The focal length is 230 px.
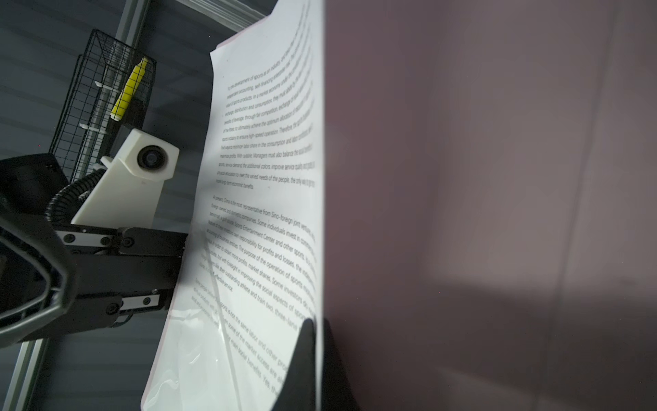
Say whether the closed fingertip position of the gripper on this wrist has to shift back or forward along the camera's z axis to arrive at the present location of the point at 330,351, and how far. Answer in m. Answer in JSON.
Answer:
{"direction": "back", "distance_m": 0.021}

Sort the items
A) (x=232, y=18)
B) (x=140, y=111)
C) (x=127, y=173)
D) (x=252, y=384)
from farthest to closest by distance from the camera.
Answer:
(x=232, y=18)
(x=140, y=111)
(x=127, y=173)
(x=252, y=384)

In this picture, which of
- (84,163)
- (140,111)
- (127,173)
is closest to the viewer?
(127,173)

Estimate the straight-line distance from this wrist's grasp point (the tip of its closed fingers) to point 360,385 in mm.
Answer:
63

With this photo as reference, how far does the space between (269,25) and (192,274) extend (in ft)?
0.61

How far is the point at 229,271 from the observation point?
0.15m

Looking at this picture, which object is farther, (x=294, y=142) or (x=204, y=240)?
(x=204, y=240)

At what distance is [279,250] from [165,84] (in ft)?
2.02

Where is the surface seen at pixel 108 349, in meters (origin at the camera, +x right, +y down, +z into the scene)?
(-0.472, 0.317, 0.521)

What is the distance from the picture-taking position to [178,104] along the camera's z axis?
1.849 ft

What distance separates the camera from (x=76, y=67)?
46.9cm

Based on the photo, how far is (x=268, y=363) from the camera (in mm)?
121

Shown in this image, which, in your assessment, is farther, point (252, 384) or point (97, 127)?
point (97, 127)

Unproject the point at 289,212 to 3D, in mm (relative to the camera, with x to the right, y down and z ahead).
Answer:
(-15, 6, 126)

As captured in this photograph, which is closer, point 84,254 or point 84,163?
point 84,254

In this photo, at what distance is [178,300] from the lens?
0.645 ft

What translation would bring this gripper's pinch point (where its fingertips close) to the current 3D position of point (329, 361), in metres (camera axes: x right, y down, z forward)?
(0.005, -0.005, -0.025)

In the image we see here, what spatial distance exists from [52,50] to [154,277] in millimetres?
603

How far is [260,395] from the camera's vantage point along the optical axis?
0.396ft

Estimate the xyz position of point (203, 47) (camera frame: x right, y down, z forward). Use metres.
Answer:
(-0.285, -0.357, 0.577)

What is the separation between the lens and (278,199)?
0.13m

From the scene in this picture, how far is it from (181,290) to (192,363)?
5.7 cm

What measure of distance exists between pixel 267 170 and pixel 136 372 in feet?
2.27

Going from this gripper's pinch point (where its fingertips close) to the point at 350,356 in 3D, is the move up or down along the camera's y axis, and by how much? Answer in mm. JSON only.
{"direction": "down", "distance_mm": 33}

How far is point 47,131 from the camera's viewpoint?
473 millimetres

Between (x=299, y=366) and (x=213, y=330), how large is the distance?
114mm

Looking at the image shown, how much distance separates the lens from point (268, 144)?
143 millimetres
